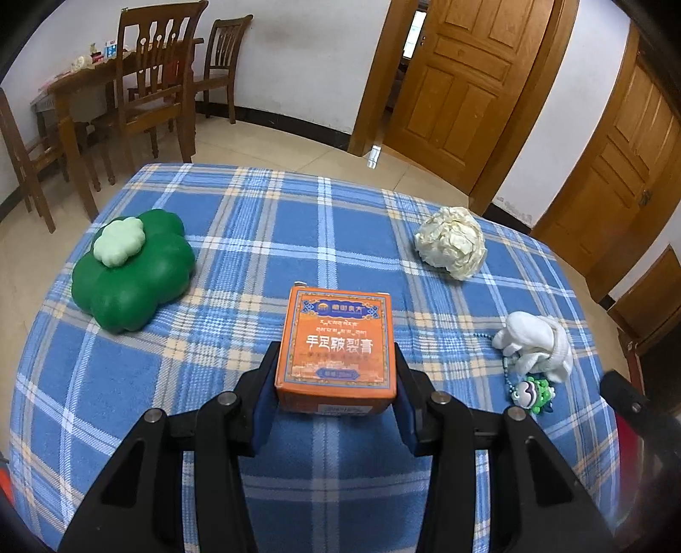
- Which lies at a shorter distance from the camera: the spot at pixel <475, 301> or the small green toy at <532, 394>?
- The small green toy at <532, 394>.
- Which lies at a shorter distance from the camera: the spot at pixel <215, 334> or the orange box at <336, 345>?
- The orange box at <336, 345>.
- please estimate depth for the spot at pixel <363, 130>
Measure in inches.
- 57.6 inches.
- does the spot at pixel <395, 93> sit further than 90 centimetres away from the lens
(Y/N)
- Y.
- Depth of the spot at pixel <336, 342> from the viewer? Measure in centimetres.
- 10.0 centimetres.
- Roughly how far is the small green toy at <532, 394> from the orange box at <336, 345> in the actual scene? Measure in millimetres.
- 147 millimetres.
